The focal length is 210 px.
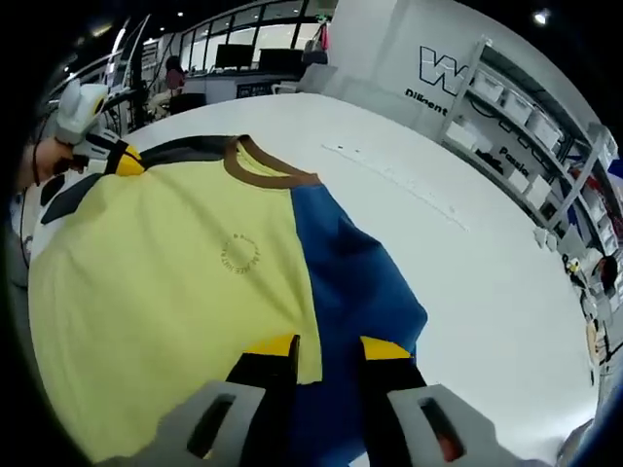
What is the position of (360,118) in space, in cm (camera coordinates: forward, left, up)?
(59.8, -12.6, 42.5)

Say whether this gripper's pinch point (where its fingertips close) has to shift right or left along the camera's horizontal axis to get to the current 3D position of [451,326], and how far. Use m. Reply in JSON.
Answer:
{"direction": "right", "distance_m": 0.109}

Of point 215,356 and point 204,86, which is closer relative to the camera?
point 215,356

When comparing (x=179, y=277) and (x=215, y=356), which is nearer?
(x=215, y=356)

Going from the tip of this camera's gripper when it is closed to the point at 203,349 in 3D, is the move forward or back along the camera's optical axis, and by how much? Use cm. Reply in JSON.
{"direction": "back", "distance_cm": 2.6}

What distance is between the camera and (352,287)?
0.139 metres

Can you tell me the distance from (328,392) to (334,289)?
72mm

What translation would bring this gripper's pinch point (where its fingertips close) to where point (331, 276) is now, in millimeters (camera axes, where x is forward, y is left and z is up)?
(22, 5, 31)

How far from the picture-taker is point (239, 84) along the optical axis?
1408mm

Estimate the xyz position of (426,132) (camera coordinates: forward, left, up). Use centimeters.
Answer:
(194.2, -121.5, 130.0)

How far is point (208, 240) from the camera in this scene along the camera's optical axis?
0.513 feet

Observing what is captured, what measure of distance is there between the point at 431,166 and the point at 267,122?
1.321ft

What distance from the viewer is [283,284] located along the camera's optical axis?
14.5 cm

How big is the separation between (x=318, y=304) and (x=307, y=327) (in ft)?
0.061

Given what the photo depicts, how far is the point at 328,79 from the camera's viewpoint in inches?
60.50

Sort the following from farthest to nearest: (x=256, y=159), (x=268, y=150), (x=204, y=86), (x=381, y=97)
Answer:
(x=204, y=86)
(x=381, y=97)
(x=268, y=150)
(x=256, y=159)

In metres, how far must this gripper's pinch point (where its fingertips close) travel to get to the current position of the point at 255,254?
0.085

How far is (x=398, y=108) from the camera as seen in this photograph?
0.790 meters

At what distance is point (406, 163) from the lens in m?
0.386

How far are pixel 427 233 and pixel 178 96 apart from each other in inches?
110.27

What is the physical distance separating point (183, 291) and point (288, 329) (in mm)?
83

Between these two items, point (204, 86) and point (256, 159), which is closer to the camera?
point (256, 159)

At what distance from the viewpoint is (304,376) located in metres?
0.101

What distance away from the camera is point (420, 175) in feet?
1.195

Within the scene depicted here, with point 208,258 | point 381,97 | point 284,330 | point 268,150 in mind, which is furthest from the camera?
point 381,97

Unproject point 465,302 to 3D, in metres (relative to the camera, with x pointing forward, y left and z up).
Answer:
(0.178, -0.155, -0.064)

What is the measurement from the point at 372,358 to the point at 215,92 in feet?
7.950
